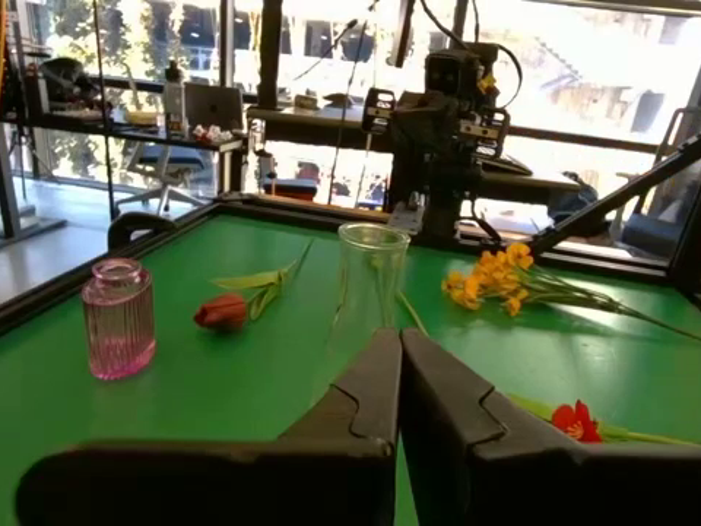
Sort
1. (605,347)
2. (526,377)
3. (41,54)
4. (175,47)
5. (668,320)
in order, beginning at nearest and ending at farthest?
(526,377), (605,347), (668,320), (41,54), (175,47)

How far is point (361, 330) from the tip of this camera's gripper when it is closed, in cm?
20.6

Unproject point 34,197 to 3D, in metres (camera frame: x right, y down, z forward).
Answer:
(-2.355, -0.484, 3.503)

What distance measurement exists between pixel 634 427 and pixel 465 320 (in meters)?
0.190

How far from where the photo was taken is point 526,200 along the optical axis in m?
1.101

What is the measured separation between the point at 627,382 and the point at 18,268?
114.88 inches

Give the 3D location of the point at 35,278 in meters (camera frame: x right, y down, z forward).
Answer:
(-1.635, 0.080, 2.441)

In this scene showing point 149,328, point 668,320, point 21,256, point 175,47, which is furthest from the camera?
point 175,47

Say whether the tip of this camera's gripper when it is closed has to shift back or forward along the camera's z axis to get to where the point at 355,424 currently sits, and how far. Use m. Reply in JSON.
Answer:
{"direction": "back", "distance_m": 0.047}

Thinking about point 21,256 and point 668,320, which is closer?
point 668,320

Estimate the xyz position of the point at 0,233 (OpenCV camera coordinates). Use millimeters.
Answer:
(-2142, -183, 2874)

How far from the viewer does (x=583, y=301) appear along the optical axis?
1.854 ft

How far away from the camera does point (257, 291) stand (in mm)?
524

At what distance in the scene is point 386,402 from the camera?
0.226 ft

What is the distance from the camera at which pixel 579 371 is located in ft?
1.473

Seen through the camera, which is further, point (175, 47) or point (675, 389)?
point (175, 47)

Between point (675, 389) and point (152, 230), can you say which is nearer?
point (675, 389)

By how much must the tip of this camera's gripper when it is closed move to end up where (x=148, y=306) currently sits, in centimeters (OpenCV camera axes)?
(-17.1, 1.4, 26.4)

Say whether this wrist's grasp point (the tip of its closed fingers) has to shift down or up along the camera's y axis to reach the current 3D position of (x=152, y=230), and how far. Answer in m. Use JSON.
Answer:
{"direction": "up", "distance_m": 0.064}

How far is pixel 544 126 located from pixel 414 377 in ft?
12.671

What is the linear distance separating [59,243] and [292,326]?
2.983 meters

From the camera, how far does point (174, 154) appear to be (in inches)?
139.55

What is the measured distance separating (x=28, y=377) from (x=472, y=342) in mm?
387

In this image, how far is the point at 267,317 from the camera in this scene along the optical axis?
48.1cm

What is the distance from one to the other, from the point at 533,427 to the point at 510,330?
1.564 ft

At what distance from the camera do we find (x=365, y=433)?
60mm

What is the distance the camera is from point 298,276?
0.585 meters
